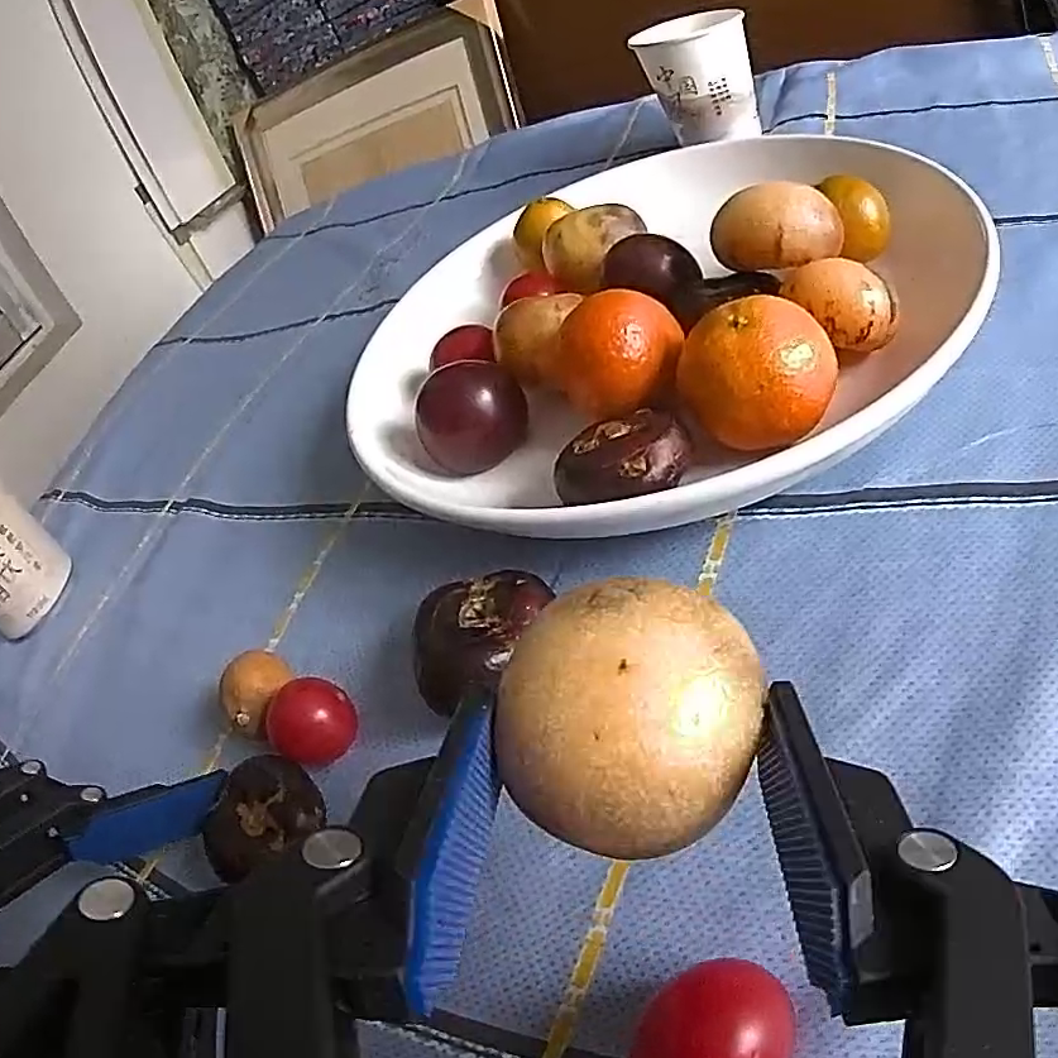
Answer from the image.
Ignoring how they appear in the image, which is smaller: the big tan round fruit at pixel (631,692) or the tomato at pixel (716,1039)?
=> tomato
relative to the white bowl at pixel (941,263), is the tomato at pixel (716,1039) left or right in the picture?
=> left
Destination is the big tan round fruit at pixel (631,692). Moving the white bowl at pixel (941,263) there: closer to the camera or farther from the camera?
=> closer
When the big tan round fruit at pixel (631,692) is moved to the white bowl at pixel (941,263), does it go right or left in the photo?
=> right
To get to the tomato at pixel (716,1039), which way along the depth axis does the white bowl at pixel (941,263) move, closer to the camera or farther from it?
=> closer
